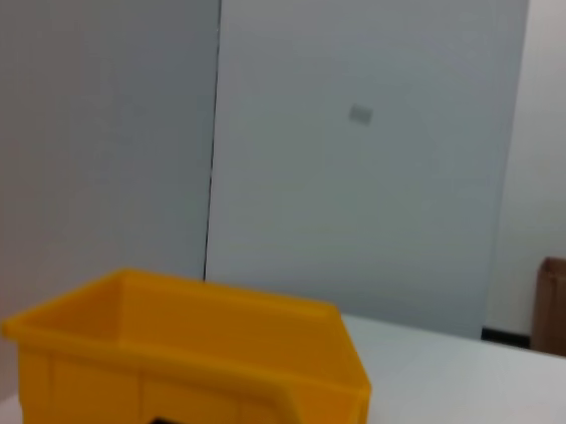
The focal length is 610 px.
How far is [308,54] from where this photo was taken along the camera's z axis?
821 millimetres

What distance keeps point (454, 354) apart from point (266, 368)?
308 mm

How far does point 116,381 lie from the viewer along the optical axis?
1.202ft

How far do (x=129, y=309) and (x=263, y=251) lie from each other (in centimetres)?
38.8

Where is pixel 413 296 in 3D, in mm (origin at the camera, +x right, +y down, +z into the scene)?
(185, 119, 865)

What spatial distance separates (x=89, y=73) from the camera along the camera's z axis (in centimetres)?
57.1

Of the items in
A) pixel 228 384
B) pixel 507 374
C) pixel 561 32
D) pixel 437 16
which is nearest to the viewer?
pixel 228 384

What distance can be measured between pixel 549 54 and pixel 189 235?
1485 mm

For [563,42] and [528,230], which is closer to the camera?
[563,42]

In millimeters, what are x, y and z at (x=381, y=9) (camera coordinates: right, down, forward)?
(129, -265, 802)

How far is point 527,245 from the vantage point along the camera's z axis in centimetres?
247.8

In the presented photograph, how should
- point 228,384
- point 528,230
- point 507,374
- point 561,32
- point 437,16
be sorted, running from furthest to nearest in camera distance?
point 528,230, point 561,32, point 437,16, point 507,374, point 228,384

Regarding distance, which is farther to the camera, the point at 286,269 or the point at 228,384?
the point at 286,269

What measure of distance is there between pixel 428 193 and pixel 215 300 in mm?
449

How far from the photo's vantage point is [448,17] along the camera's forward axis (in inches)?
31.33

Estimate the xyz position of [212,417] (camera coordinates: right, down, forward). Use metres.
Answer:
(-0.041, 0.118, 0.354)

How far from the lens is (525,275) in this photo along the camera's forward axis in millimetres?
2512

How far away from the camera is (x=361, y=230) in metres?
0.85

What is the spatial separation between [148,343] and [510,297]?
90.83 inches

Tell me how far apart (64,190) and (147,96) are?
16.7cm

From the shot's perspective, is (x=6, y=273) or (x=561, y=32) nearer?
(x=6, y=273)

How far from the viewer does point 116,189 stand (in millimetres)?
636

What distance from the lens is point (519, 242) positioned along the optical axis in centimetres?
247.8
